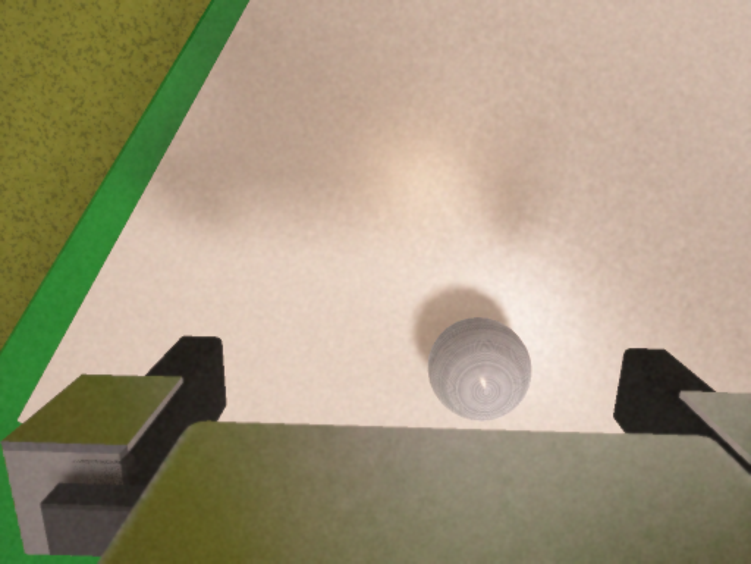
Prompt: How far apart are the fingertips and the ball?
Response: approximately 6 centimetres

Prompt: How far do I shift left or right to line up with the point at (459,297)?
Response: 2 centimetres right

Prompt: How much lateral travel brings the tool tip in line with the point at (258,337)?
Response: 6 centimetres left

